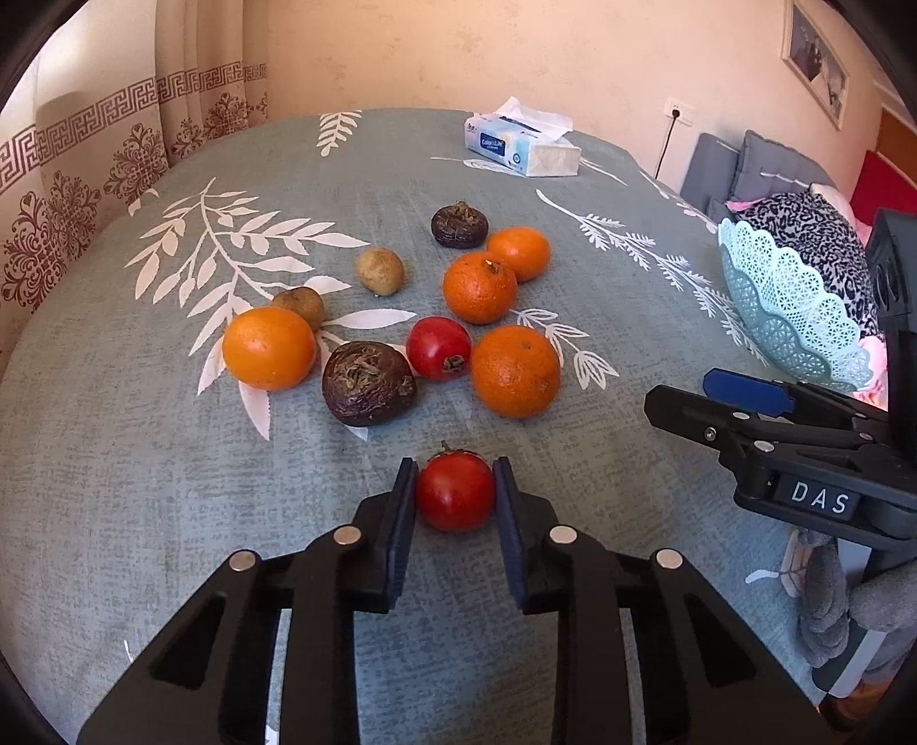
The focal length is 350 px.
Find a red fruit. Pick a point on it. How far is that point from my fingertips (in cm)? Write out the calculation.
Where the fingertips would meet: pixel (454, 470), depth ~ 13.1 cm
Red fruit: pixel (454, 491), depth ~ 10.5 cm
Ahead = object depth - fingertip depth = 10.5 - 13.1 = -2.6 cm
Right of the fingertips ~ 0.0 cm
Down from the fingertips ~ 0.0 cm
Straight-line distance = sqrt(ahead**2 + right**2 + down**2) = sqrt((-2.6)**2 + 0.0**2 + 0.0**2) = 2.6 cm
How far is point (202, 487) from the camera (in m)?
0.110
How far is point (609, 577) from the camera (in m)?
0.060
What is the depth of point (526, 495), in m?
0.096
